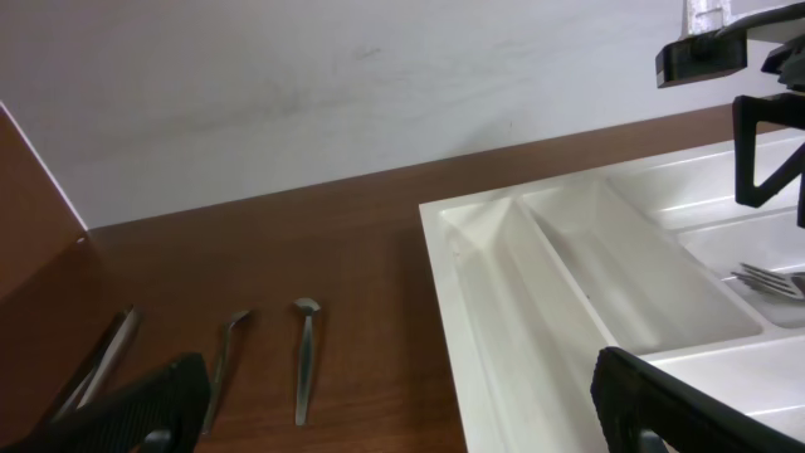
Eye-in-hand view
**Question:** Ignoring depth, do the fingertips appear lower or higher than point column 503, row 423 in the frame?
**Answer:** Higher.

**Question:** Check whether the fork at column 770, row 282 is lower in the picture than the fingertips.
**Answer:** No.

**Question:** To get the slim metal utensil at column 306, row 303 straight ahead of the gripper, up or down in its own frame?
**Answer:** Down.

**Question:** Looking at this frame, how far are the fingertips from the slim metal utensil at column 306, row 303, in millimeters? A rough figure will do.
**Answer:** 314 millimetres.

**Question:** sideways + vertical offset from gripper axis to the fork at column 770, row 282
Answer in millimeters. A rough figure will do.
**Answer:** Right: 276 millimetres, then down: 99 millimetres.

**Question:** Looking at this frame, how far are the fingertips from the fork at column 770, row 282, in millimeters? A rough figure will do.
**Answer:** 347 millimetres.

